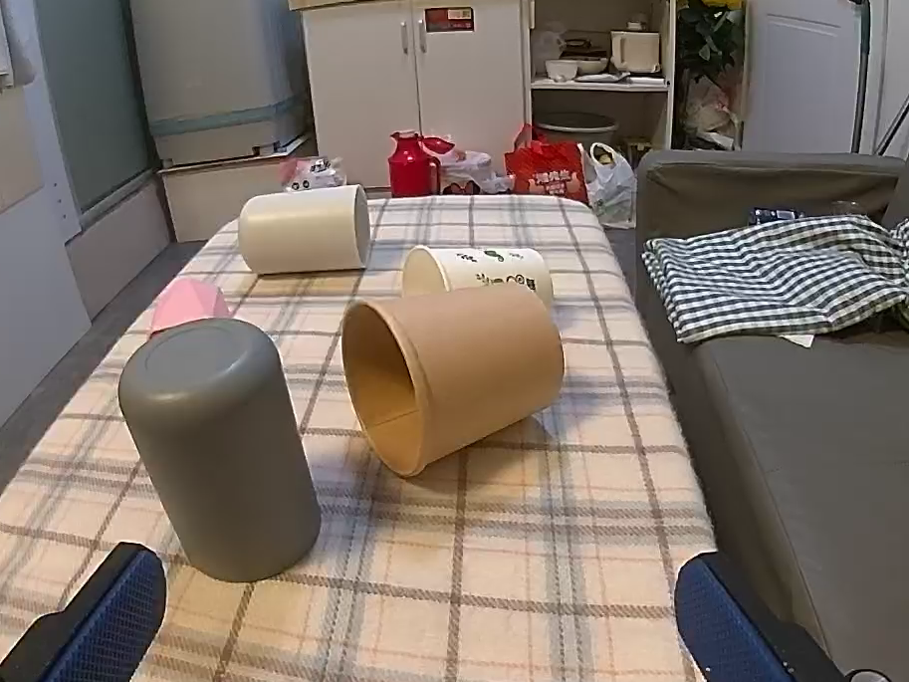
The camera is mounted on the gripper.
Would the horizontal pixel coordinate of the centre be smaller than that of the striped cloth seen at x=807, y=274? yes
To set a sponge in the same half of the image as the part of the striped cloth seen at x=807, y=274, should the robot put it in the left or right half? right
